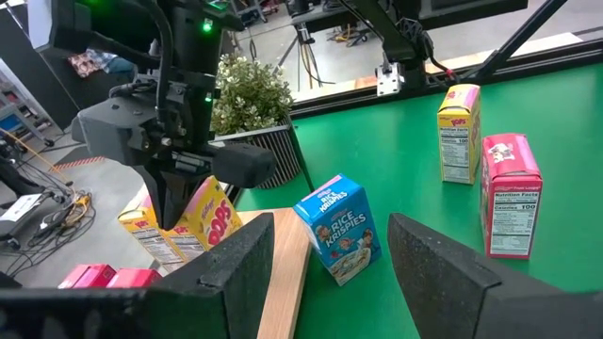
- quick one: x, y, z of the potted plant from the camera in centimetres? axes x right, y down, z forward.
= [-8.3, -10.5, 49.0]
